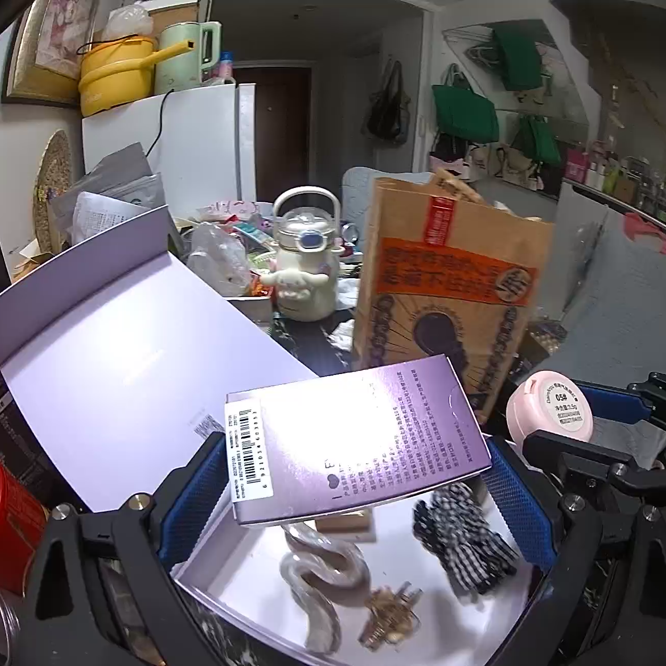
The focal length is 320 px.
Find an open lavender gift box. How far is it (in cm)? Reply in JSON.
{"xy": [233, 579], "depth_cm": 18.4}
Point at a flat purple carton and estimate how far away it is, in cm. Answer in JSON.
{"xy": [355, 436], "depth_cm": 10.2}
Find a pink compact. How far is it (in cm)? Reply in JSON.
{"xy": [550, 412], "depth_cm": 12.3}
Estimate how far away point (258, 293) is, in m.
0.422
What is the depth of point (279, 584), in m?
0.187
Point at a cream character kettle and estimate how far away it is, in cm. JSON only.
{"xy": [304, 267], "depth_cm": 40.1}
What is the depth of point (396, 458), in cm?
9.8
